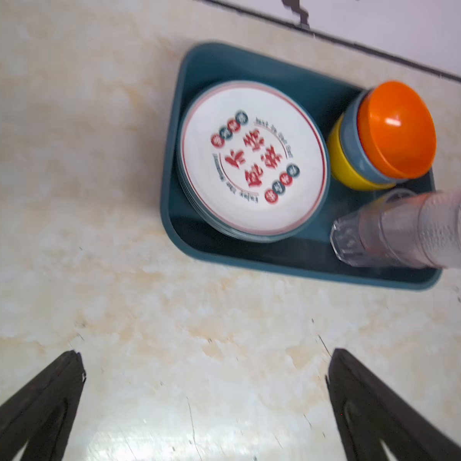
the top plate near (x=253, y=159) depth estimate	33 cm
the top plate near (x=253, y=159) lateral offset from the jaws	right 7 cm
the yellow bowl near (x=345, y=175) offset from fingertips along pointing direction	27 cm
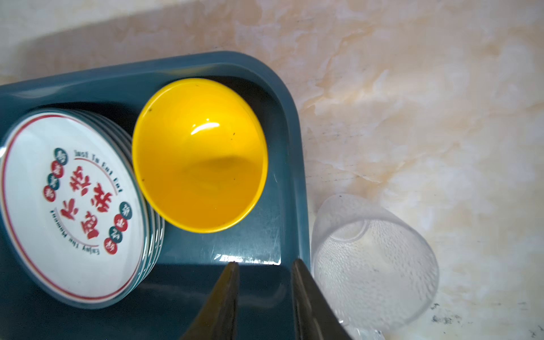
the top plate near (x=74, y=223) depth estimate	22 cm
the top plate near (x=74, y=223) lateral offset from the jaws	left 22 cm
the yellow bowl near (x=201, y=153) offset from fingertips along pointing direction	12 cm
